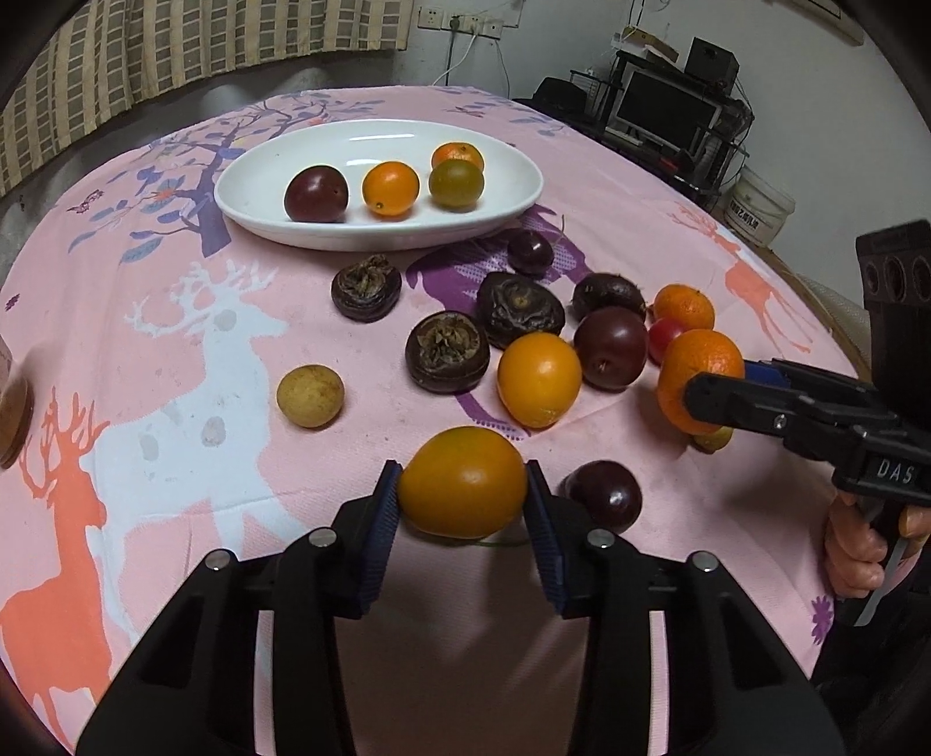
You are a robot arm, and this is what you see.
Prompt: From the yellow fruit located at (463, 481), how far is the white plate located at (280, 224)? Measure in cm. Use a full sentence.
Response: A straight line from the yellow fruit located at (463, 481) to the white plate located at (280, 224) would be 15.6 cm long.

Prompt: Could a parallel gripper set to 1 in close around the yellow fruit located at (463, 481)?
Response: no

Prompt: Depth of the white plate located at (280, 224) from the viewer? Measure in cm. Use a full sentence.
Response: The white plate located at (280, 224) is at a depth of 15.6 cm.

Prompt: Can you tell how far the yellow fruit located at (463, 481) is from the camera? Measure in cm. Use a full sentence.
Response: The yellow fruit located at (463, 481) appears at a camera distance of 9.8 cm.

